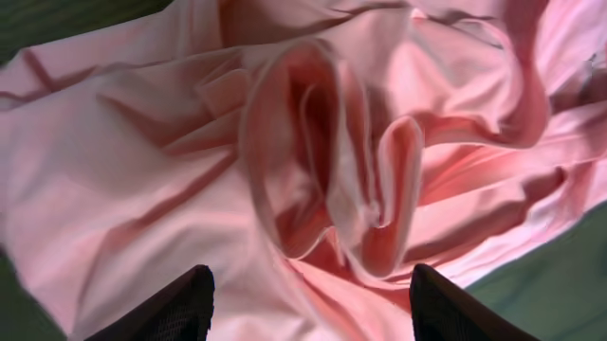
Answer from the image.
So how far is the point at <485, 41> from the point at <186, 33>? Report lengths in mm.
approx 167 millimetres
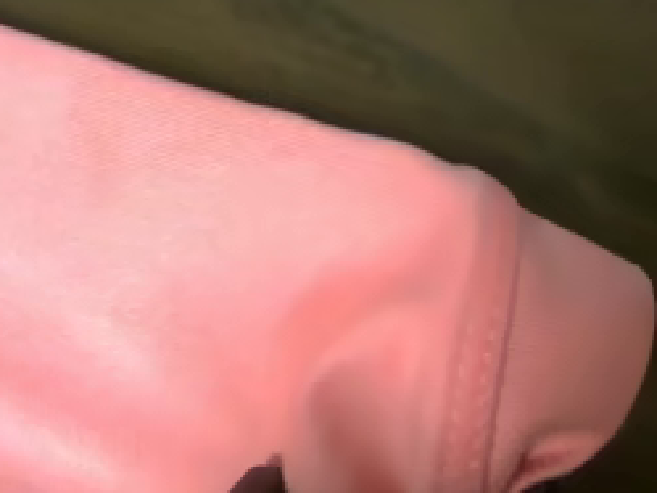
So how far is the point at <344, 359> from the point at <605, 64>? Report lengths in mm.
approx 61 millimetres
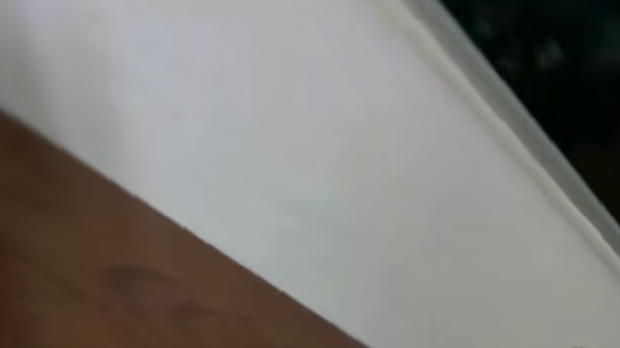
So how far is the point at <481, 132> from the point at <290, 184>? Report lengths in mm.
approx 199 millimetres
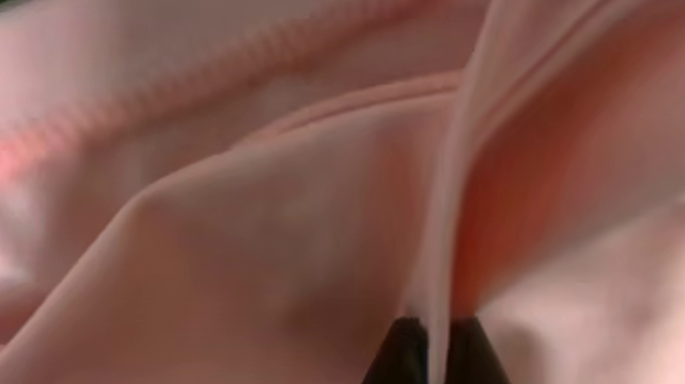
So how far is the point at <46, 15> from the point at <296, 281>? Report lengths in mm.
approx 51 millimetres
